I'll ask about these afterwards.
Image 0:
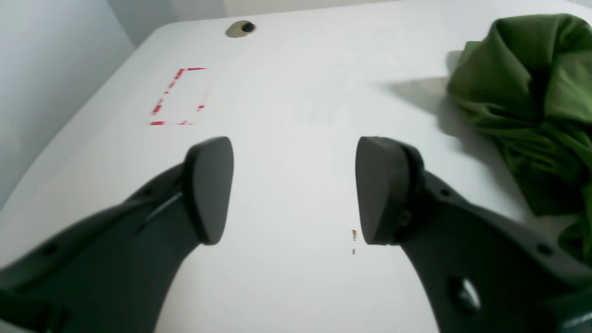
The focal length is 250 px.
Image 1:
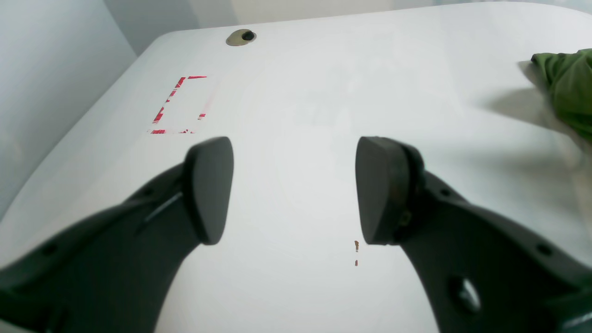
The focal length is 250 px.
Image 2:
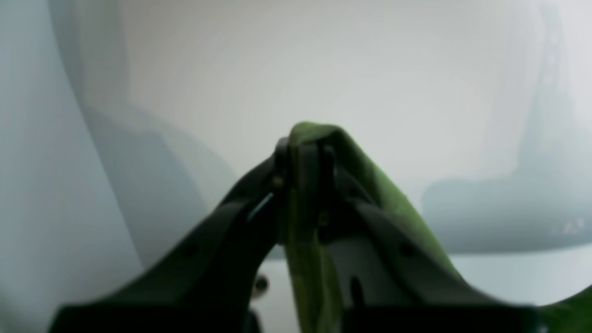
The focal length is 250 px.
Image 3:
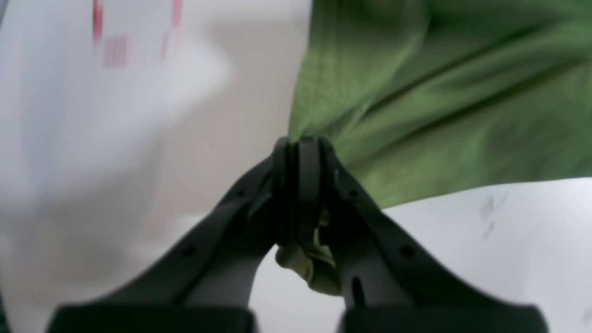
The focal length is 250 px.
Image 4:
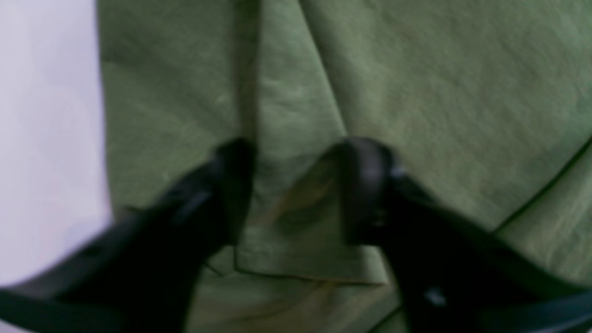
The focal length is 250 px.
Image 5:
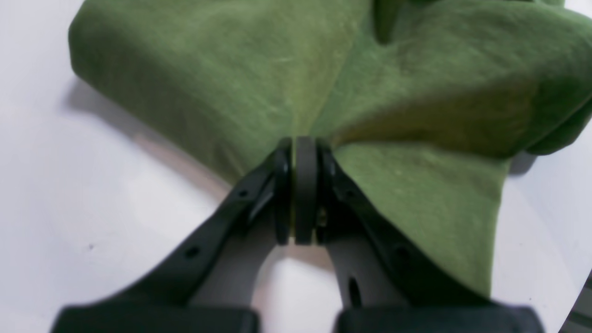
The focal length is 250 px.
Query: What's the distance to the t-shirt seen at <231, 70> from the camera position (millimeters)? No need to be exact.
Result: 128
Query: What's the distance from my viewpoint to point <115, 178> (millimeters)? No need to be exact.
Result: 137
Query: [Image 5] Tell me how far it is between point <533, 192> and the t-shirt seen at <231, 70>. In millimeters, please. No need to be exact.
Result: 196
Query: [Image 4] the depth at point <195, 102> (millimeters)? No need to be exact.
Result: 114
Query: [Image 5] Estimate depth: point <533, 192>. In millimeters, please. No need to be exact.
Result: 157
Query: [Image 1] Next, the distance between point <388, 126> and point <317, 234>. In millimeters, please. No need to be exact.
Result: 171
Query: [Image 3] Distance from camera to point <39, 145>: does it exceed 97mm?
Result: yes
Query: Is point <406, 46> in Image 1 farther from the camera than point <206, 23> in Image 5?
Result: yes
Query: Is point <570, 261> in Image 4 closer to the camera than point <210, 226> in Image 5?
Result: no
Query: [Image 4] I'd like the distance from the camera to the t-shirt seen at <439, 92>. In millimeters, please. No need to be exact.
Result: 121
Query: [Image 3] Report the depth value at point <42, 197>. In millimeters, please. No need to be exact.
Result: 218
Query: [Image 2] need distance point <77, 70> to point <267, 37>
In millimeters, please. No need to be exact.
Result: 381
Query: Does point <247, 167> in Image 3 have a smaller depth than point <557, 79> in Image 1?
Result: yes
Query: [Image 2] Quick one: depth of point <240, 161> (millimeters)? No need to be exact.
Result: 537
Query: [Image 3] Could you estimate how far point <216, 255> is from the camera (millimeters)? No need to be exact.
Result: 61
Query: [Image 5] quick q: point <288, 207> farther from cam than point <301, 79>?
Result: no
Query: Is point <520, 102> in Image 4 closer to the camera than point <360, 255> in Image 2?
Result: no
